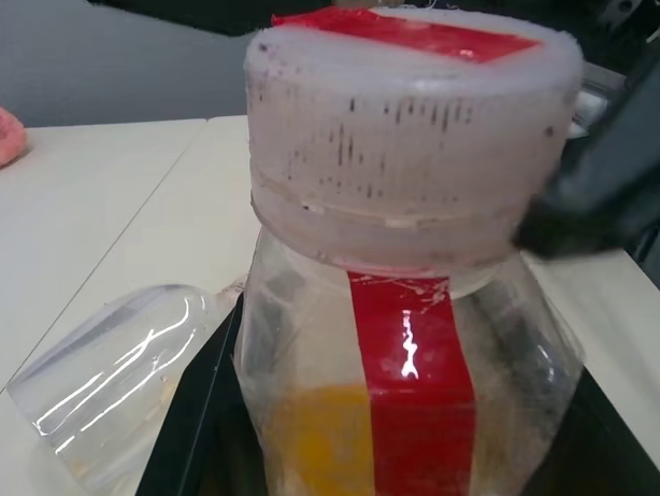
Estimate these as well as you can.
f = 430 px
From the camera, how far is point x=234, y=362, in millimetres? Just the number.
67
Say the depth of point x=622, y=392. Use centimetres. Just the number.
20.8
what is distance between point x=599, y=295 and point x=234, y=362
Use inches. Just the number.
10.4
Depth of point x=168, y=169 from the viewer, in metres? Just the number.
0.456
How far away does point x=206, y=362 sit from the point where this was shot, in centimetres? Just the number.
6.7
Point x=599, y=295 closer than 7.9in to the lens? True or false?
false
